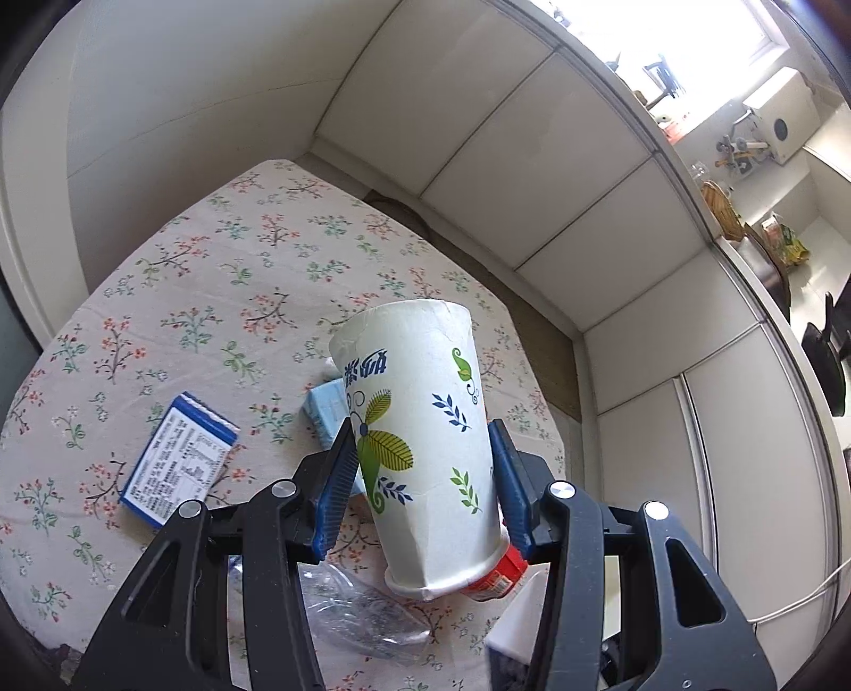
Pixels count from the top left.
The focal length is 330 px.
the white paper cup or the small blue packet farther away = the small blue packet
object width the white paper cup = 3.9 centimeters
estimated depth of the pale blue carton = 24.6 centimeters
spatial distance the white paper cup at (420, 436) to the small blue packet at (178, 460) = 19.4 centimeters
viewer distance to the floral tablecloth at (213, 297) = 25.4 centimeters
